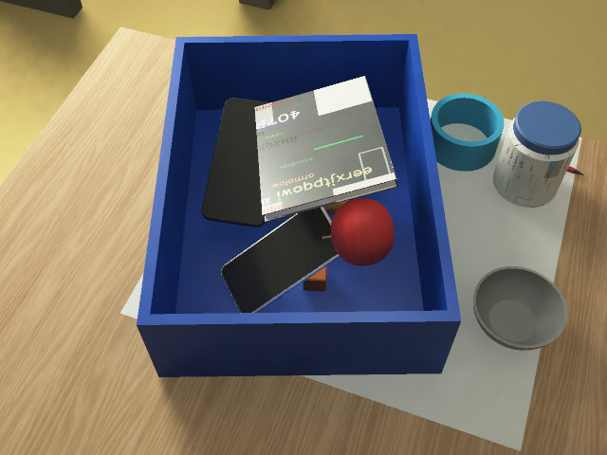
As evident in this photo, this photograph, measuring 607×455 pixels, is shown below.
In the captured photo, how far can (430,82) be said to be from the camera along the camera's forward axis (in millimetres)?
2328

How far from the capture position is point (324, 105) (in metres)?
0.824

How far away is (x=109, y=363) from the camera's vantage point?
30.12 inches

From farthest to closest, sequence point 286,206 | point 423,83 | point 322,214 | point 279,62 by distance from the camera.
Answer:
point 279,62, point 423,83, point 322,214, point 286,206

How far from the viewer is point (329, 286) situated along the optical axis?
2.671 feet

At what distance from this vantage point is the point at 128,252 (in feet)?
2.777

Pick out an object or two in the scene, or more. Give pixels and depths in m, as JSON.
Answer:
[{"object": "phone", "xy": [235, 168], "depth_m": 0.850}]

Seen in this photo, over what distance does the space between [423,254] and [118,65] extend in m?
0.538

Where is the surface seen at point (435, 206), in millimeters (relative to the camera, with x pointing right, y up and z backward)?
(136, 22, -733)

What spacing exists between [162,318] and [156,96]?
436 millimetres

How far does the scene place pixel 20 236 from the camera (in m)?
0.861

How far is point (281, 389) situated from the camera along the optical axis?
2.451 ft

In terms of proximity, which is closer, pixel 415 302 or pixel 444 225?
pixel 444 225

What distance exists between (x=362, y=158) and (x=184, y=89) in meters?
0.270

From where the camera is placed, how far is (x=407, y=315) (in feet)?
2.169

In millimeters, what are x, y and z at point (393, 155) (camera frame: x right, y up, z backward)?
(117, 93, -926)

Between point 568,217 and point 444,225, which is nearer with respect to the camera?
point 444,225

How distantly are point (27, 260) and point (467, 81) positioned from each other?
1796mm
